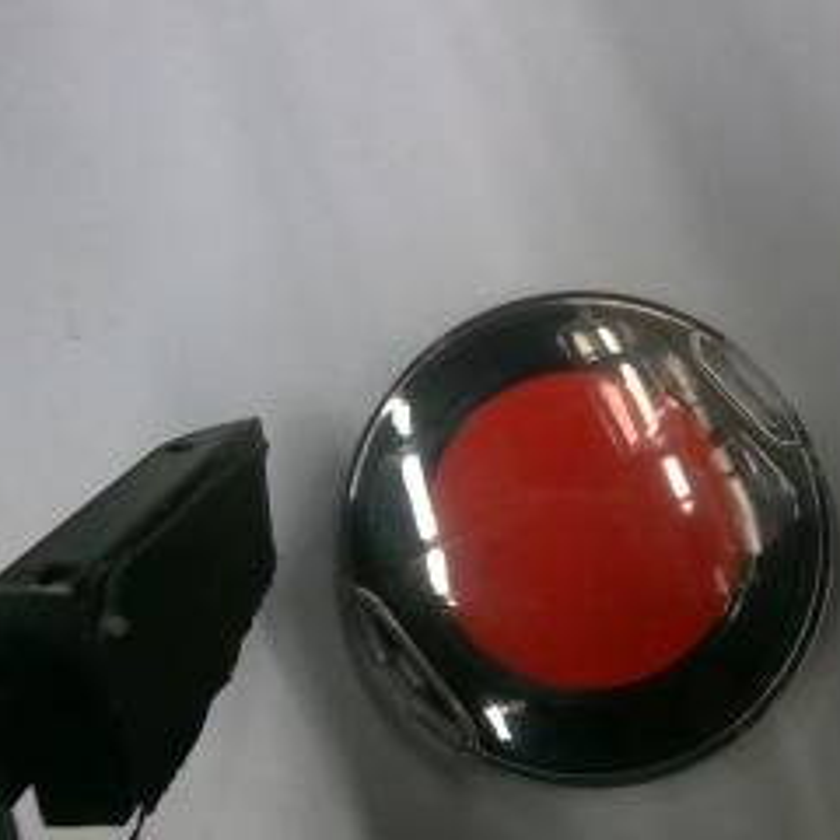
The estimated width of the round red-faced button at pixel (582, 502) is 0.037m.
